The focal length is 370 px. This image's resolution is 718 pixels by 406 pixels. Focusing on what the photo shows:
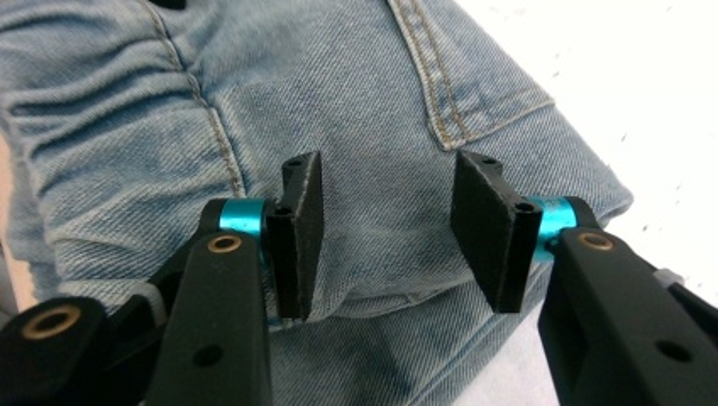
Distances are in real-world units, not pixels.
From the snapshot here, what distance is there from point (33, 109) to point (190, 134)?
5.9 cm

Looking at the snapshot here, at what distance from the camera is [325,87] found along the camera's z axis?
0.125 m

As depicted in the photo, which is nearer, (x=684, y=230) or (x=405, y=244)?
(x=405, y=244)

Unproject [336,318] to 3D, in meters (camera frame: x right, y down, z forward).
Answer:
(-0.007, 0.035, 0.110)

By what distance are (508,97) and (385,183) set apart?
5.5 cm

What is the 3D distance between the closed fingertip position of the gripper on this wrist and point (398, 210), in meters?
0.007

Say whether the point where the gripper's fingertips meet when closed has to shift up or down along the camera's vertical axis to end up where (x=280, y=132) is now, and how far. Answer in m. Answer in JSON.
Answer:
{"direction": "up", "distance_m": 0.030}

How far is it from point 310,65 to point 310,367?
3.81 inches

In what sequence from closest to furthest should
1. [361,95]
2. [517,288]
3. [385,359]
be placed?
1. [517,288]
2. [385,359]
3. [361,95]

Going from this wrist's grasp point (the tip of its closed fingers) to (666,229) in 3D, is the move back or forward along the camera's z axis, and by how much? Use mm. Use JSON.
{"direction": "forward", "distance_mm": 31}

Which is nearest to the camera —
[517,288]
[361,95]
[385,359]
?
[517,288]

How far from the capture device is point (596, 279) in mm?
62

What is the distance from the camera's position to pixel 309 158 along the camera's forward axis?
4.08 inches

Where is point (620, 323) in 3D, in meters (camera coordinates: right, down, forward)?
(0.039, 0.018, 0.054)

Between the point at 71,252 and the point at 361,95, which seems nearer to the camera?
the point at 71,252

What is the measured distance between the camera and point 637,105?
0.557 ft

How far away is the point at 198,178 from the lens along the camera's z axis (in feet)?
0.376

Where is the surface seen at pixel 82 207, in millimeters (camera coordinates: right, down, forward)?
(-80, 1, 106)

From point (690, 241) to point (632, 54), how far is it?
3.94 inches

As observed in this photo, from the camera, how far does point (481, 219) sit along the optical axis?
0.302 ft

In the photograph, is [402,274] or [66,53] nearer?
[402,274]

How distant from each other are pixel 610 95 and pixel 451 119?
3.99 inches

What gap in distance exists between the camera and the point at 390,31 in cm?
13.1

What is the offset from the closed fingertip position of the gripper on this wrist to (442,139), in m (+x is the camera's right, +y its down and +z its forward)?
(0.019, -0.028, 0.011)

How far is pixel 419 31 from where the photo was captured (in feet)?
0.429

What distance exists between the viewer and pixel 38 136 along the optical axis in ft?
0.393

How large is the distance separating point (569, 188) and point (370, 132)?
0.213 ft
